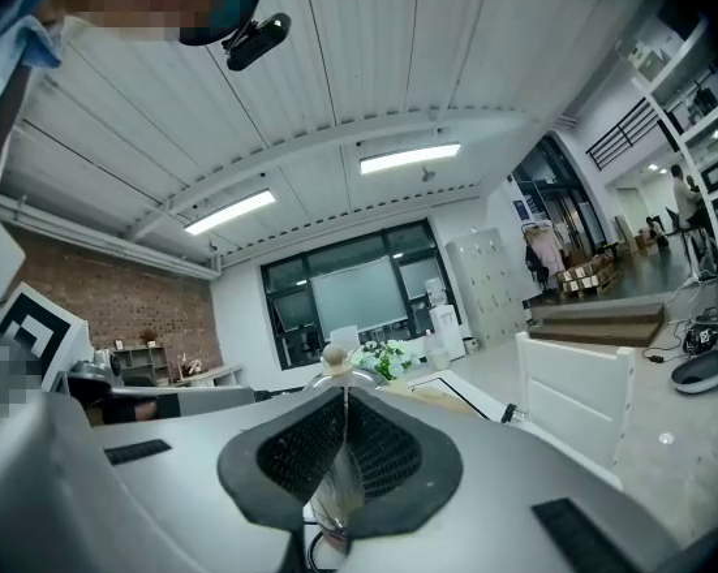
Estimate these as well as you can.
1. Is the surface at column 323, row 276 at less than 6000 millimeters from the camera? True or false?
true
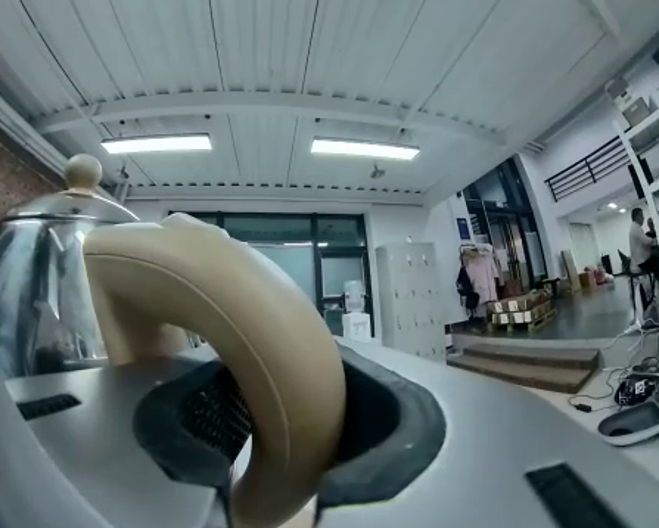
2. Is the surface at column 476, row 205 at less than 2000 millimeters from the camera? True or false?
false
